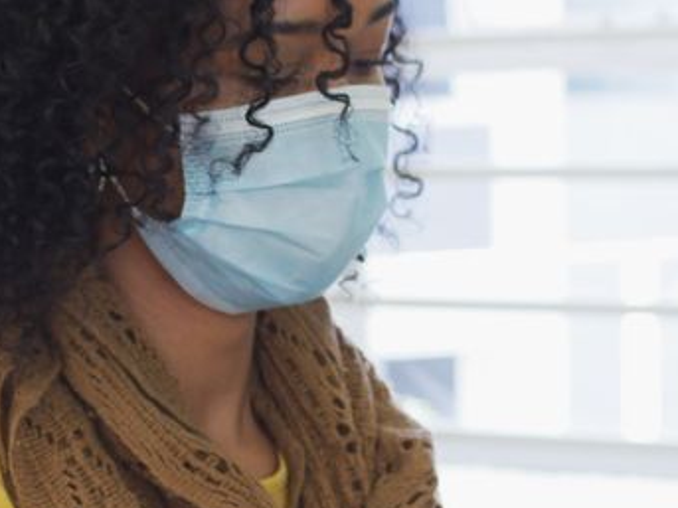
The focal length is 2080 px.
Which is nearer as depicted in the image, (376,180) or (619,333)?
(376,180)

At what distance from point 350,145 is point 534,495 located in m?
1.09

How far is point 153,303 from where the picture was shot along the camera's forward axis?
4.41ft

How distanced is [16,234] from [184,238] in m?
0.11

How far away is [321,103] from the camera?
1.30m

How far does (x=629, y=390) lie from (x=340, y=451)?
2.91 feet

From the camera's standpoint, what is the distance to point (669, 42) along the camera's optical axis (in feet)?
7.13

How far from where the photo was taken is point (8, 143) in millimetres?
1248

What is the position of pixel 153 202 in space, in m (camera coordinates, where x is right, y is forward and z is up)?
(-0.11, 1.27, 0.03)

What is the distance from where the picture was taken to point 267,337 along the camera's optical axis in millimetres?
1449

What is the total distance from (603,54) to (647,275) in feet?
0.78

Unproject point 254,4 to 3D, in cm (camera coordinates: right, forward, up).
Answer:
(-5, 126, 15)

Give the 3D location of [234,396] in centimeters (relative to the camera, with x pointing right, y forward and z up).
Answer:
(-7, 140, -10)

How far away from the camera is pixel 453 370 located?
2329 mm

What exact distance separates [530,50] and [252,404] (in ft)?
3.09

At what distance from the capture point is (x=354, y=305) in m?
2.34

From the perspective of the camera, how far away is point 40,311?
1258 mm

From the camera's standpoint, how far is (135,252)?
133cm

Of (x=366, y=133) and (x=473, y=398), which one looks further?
(x=473, y=398)

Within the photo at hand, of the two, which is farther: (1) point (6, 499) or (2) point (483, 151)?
(2) point (483, 151)

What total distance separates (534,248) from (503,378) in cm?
15
